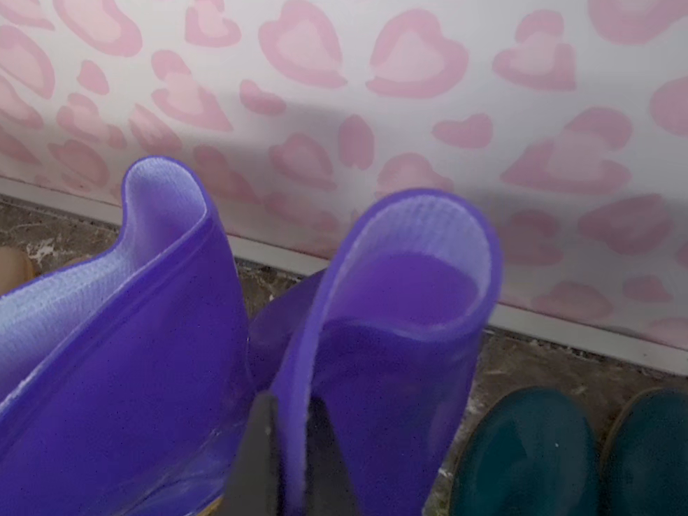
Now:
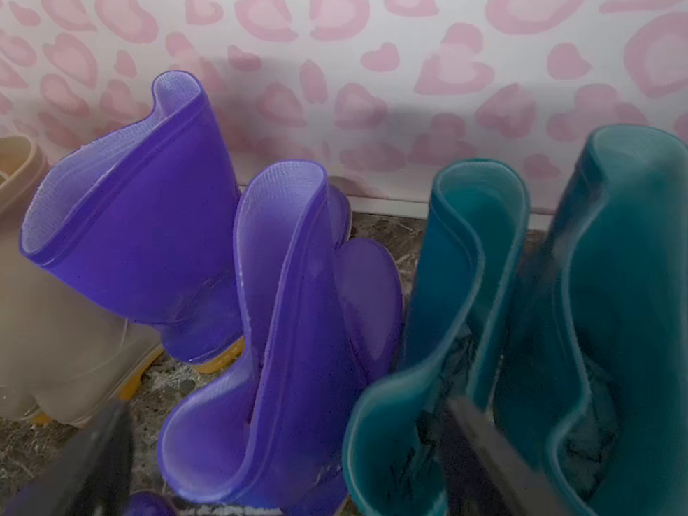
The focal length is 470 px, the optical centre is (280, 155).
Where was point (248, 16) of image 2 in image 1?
[277, 46]
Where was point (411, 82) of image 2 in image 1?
[500, 166]
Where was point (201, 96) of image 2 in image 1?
[205, 223]
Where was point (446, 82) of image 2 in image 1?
[552, 176]
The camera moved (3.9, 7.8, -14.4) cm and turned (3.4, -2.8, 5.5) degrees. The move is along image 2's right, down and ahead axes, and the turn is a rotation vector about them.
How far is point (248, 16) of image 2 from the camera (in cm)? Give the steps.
Same point in image 1: (277, 46)
Lens distortion: small, but non-square pixels can throw off triangulation
Estimated depth ≈ 46.0 cm
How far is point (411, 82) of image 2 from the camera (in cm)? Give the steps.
Same point in image 1: (500, 166)
Lens distortion: small
Without the rotation = (500, 166) rotated by (-3.4, 2.8, -5.5) degrees = (530, 172)
Disparity in x = 530 - 411 = 119 px
Pixels from centre = 530 - 280 = 250 px
Depth = (focal length * move right - pixels from centre * move ahead) / disparity = (470 * 3.9 - 250 * (-14.4)) / 119 = (1833 - (-3600)) / 119 = 5433 / 119 = 45.7 cm
